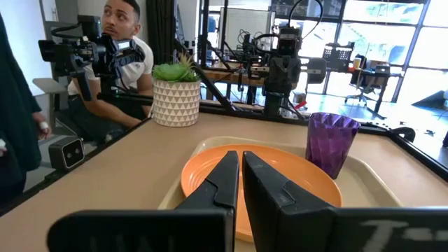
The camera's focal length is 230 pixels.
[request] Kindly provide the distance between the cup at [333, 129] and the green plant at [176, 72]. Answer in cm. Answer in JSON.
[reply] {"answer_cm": 42.4}
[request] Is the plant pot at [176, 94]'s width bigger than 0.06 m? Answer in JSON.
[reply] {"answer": true}
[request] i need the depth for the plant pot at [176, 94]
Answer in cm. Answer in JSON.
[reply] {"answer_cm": 62.1}
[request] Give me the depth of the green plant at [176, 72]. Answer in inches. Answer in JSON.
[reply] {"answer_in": 24.8}
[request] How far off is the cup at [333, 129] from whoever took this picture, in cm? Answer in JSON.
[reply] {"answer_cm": 41.0}
